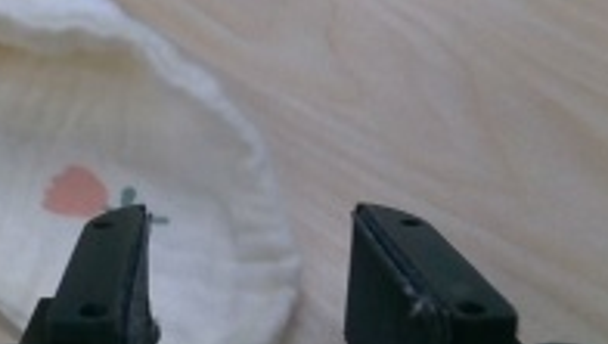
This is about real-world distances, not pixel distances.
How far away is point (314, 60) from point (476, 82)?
0.120 ft

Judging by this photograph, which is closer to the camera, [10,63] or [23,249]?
[23,249]

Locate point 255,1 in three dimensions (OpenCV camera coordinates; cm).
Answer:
(-1.3, -4.4, 17.7)

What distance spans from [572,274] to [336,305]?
0.143 feet

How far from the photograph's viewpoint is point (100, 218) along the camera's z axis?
9.3cm

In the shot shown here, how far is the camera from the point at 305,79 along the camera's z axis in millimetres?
162

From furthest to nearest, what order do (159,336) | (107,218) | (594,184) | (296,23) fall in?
(296,23)
(594,184)
(159,336)
(107,218)

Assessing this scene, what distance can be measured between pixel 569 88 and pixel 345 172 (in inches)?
2.05

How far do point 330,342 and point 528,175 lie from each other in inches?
2.13

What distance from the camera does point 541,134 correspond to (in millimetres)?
151

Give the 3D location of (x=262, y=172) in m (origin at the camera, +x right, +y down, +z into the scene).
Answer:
(-0.009, 0.000, 0.142)

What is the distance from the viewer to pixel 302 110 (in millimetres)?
157

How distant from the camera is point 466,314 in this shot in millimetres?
75

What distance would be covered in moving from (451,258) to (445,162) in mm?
63

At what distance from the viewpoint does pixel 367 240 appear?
95mm

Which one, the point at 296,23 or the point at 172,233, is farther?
the point at 296,23

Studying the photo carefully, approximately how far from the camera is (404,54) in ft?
0.542

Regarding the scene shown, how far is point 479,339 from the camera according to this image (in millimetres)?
75

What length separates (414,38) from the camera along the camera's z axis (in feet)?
0.551

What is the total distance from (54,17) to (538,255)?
113 millimetres

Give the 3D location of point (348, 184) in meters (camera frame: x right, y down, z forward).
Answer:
(0.009, 0.003, 0.145)

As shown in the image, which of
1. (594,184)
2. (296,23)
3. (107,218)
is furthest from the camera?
(296,23)
